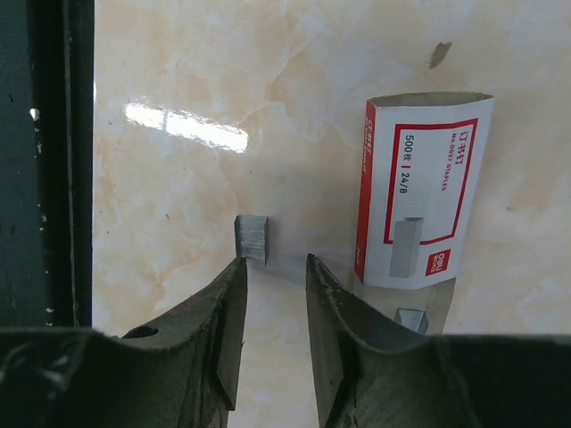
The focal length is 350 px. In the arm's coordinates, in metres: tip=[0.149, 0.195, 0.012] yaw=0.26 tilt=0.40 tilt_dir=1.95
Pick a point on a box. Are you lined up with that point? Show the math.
Box: at (425, 138)
Spot straight below the gripper: (277, 258)
Gap right in the picture ≈ 0.045 m
Gap up in the picture ≈ 0.060 m
Picture right, in the arm's axes = (cos(yaw), sin(yaw)) = (cos(0.26), sin(0.26)) = (0.966, 0.257)
Picture up, in the arm's axes = (-sin(yaw), cos(yaw)) = (-0.257, 0.966)
Move = gap right × picture right + gap up × picture up = 0.045 × (0.966, 0.257) + 0.060 × (-0.257, 0.966) = (0.028, 0.070) m
Target = tip + move = (0.149, 0.195) + (0.028, 0.070) = (0.177, 0.265) m
Distance to move = √(0.028² + 0.070²) = 0.075 m
Lined up (within 0.02 m)? 0.075 ≥ 0.02, so no
